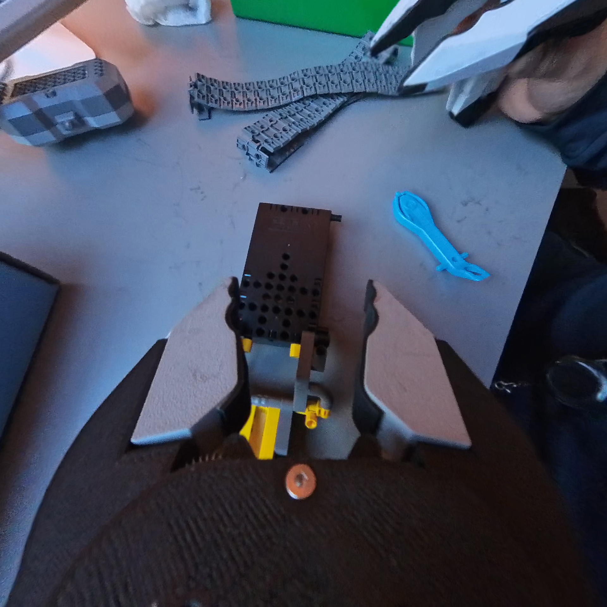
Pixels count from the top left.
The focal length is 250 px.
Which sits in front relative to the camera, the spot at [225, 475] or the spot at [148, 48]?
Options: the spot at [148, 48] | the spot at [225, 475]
the spot at [225, 475]
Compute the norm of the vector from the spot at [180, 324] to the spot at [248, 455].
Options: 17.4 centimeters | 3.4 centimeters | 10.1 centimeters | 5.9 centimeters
5.9 centimeters
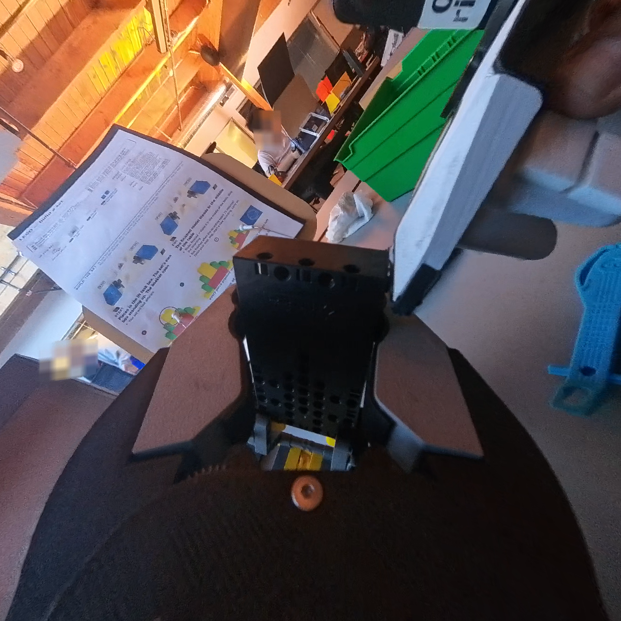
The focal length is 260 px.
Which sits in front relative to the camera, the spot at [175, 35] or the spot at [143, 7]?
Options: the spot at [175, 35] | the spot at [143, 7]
the spot at [143, 7]
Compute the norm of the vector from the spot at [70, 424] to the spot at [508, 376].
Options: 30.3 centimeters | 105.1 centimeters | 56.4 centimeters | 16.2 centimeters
56.4 centimeters
